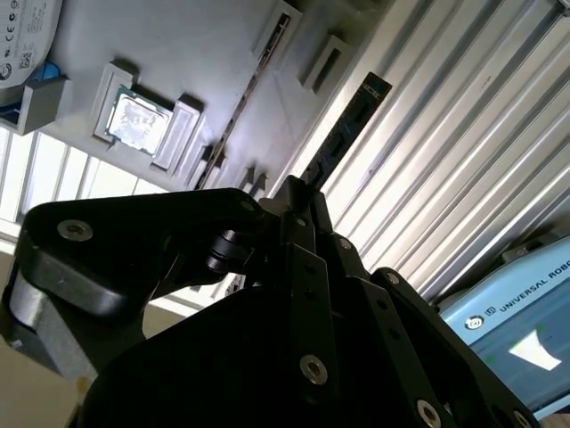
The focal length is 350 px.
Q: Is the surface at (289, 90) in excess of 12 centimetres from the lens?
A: Yes.
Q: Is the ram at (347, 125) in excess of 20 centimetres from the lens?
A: No.
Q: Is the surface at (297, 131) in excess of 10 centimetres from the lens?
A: Yes.
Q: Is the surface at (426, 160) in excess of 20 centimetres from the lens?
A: Yes.
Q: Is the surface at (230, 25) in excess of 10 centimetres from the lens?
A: Yes.
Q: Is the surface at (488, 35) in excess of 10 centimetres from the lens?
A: Yes.
